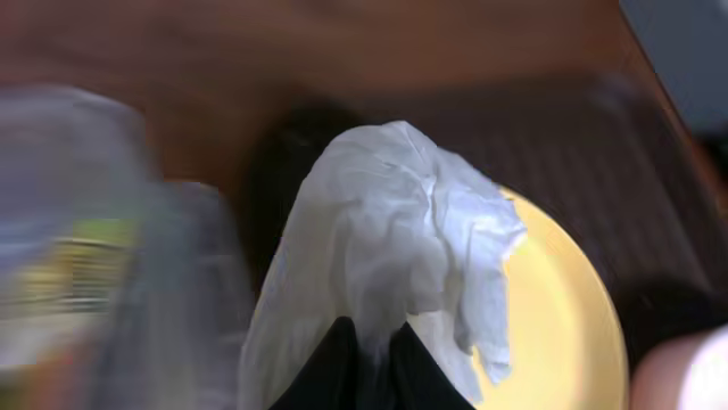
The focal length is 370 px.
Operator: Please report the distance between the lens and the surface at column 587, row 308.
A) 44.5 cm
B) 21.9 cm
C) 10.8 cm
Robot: B
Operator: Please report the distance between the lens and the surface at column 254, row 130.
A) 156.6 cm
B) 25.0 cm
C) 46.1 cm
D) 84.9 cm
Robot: B
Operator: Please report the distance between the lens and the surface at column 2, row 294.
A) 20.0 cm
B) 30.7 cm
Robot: A
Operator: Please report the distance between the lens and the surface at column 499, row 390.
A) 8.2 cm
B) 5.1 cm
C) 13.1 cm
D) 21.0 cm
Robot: D
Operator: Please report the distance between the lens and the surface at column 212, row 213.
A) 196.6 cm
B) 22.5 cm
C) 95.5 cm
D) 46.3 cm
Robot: B
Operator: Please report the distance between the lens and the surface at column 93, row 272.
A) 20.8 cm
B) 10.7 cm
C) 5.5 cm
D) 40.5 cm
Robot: A
